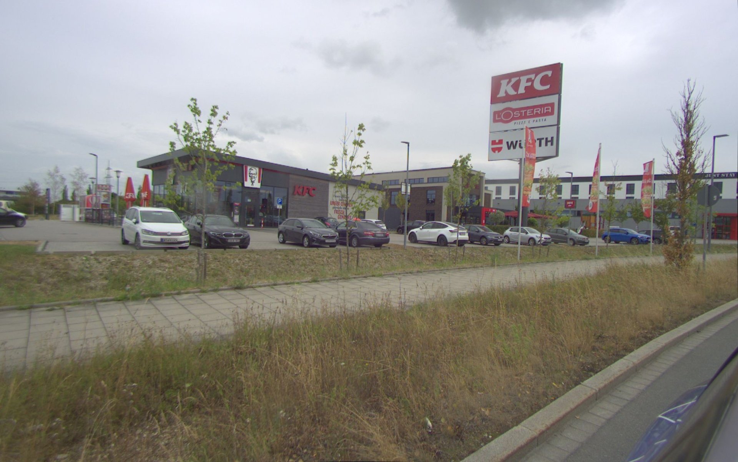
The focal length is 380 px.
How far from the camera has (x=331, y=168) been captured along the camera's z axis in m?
14.0

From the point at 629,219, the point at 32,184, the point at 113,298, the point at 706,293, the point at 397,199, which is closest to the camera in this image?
the point at 113,298

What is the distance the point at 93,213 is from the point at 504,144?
147ft

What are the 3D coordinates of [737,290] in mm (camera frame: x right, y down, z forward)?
(8089, 1339, 8278)

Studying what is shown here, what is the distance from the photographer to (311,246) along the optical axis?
19.6m

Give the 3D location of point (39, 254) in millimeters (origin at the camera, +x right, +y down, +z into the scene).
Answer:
(-10001, 821, 11737)

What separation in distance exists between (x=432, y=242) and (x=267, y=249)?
13.7m

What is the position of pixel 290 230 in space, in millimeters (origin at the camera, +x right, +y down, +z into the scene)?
(-3927, 224, 20312)

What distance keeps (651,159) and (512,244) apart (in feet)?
37.4

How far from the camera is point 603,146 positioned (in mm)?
23103

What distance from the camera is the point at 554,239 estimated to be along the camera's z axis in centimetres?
3397

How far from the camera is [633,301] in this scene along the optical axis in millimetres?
7250

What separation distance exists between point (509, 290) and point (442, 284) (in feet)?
5.13

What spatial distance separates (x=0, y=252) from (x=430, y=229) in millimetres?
21137

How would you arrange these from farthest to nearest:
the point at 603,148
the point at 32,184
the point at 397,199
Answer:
the point at 32,184
the point at 397,199
the point at 603,148

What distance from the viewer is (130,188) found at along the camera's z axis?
35400 millimetres

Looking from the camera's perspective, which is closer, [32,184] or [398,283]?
[398,283]

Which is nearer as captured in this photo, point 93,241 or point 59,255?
point 59,255

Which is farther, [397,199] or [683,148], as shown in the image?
[397,199]

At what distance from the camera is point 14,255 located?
1118cm

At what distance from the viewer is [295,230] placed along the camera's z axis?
20111 mm

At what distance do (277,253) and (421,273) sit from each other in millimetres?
8321

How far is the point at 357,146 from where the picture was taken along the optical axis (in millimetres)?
13539
